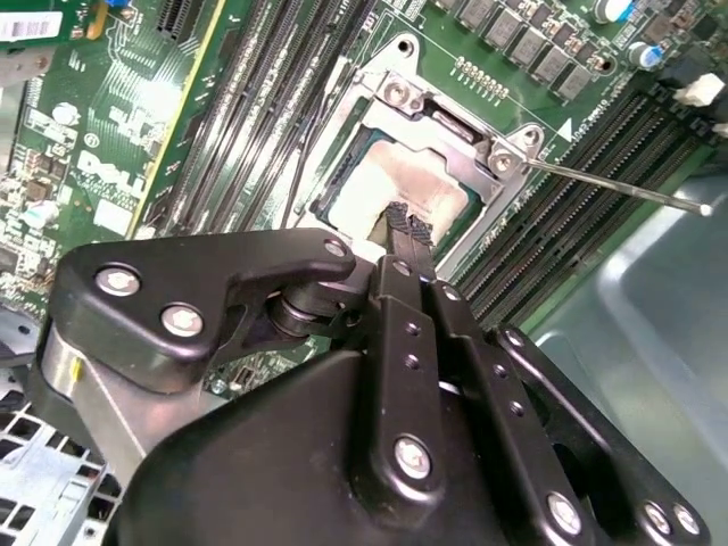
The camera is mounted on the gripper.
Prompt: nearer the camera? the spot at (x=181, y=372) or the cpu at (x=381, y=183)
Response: spot at (x=181, y=372)

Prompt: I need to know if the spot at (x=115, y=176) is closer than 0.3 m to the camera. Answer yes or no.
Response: yes

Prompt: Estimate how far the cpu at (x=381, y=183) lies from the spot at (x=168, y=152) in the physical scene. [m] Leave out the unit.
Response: 0.073

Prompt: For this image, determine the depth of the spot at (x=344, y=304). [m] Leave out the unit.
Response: 0.112

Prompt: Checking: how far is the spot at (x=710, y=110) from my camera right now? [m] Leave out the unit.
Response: 0.145

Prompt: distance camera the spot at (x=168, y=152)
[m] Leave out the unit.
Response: 0.142

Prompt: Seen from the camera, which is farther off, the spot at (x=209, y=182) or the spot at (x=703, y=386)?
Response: spot at (x=209, y=182)

